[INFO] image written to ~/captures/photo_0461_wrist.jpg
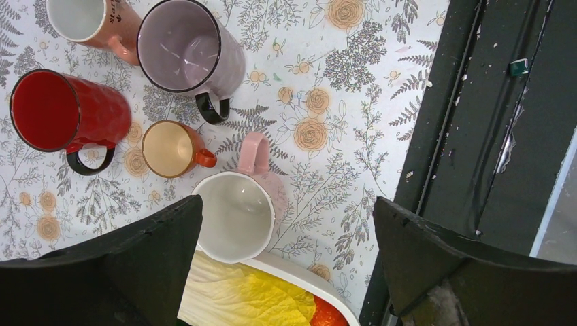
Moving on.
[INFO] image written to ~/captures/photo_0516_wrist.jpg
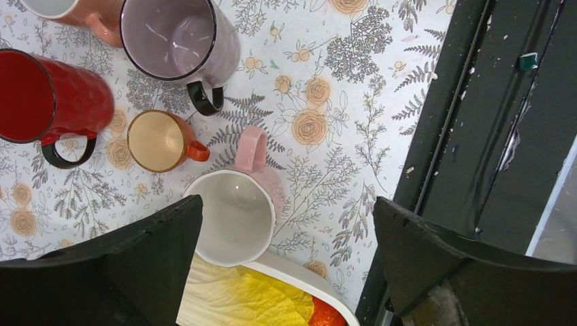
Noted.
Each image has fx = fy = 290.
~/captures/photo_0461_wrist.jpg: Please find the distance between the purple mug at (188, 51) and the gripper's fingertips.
Around 29.3 cm

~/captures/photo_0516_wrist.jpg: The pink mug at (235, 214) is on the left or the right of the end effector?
Left

